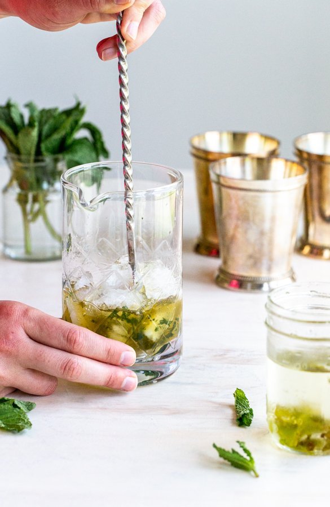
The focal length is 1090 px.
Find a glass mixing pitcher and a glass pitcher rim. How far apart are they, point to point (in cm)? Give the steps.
Glass mixing pitcher: at (110, 266), depth ≈ 80.2 cm
Glass pitcher rim: at (123, 191), depth ≈ 78.6 cm
Offset across the image ≈ 5.5 cm
Depth offset = 80.2 - 78.6 = 1.6 cm
Total distance = √(offset across the image² + depth offset²) = √(5.5² + 1.6²) = 5.7 cm
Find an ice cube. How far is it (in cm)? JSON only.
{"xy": [158, 281], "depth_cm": 80.3}
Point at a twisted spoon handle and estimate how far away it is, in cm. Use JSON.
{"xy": [126, 145], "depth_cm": 80.5}
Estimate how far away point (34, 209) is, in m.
1.115
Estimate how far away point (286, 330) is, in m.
0.727
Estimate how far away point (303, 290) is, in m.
0.779
